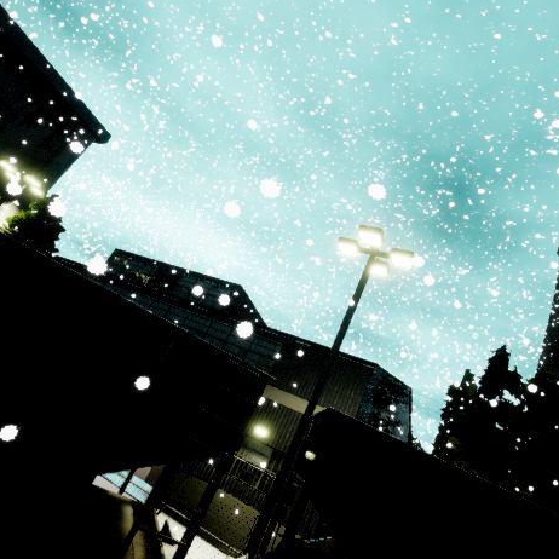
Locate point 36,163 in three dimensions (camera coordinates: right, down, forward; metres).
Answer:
(-13.93, -6.75, 23.68)

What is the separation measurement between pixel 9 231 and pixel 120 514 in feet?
60.8

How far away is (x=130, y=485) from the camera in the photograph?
16.2m

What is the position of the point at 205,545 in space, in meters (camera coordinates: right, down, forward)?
(-2.40, 8.82, 13.47)

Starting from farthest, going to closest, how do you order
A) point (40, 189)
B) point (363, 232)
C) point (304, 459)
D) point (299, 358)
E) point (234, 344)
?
point (40, 189), point (234, 344), point (299, 358), point (363, 232), point (304, 459)

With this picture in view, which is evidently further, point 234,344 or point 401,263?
point 234,344

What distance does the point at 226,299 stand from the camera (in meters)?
5.77

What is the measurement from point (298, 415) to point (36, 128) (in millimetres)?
21652

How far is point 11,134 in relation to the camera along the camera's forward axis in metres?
22.3

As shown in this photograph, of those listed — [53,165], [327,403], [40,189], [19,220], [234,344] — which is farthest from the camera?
[53,165]

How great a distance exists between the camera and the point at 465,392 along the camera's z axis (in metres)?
27.4

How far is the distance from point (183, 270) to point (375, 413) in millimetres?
14498

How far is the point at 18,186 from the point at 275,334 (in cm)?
1315

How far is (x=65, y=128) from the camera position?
24454 mm

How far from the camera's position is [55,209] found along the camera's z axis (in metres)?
2.05

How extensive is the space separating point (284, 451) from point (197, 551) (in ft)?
12.8

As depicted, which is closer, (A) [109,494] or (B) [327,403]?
(A) [109,494]

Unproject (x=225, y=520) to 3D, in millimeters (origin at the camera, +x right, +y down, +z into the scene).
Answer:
(-1791, 8352, 13936)

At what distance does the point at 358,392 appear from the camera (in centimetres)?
1452

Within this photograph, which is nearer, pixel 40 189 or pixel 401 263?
pixel 401 263

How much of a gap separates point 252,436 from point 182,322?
673cm

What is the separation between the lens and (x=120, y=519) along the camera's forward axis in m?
6.18

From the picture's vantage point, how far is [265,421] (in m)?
15.2
